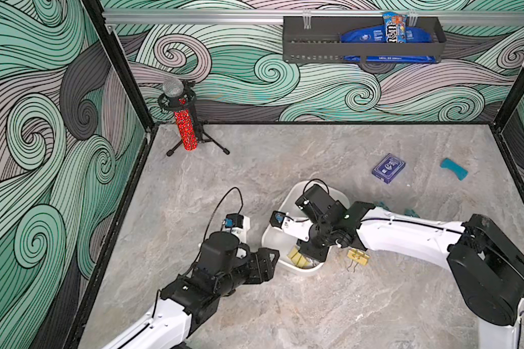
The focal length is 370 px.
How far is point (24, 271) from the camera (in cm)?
73.1
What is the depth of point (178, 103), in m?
0.96
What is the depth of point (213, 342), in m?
0.81
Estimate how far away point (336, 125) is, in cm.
124.5
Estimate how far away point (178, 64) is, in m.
1.11
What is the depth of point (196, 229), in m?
0.99
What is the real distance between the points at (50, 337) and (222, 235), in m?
0.48
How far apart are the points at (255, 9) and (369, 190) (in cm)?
58.5
